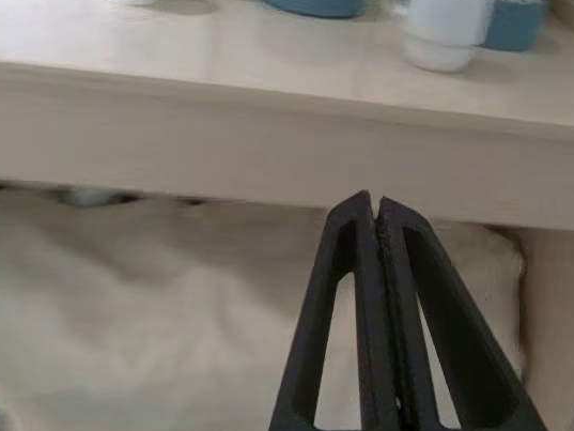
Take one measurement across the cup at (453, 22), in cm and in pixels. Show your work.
True size: about 7.7 cm
Endpoints: (401, 22), (489, 22)
Apparent size = 489 - 401 = 88 px
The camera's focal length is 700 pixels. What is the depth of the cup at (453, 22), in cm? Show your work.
Depth = focal length * true size / apparent size = 700 * 7.7 / 88 = 61.2 cm
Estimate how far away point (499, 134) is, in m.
0.58
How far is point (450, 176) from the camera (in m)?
0.61
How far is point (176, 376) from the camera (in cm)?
82.3
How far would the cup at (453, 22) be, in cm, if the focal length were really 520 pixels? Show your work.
Depth = focal length * true size / apparent size = 520 * 7.7 / 88 = 45.5 cm
